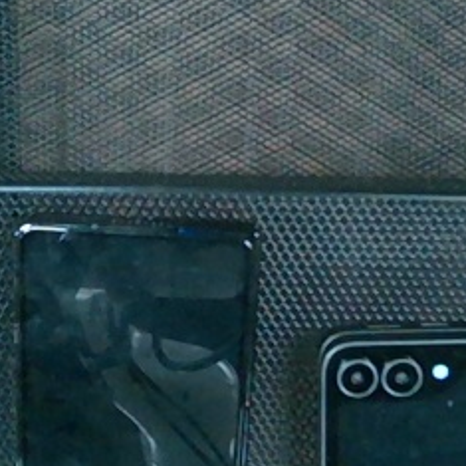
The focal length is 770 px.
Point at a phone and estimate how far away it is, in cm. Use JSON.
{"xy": [137, 314], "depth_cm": 23.0}
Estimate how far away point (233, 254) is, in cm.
22.5
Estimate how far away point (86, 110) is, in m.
0.35
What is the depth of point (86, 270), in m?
0.23
